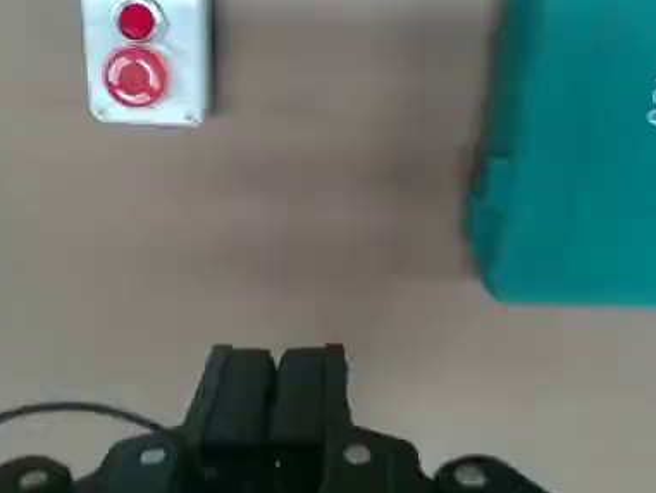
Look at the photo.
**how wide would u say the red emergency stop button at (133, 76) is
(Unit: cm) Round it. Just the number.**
4

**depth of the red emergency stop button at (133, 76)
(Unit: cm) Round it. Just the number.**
41

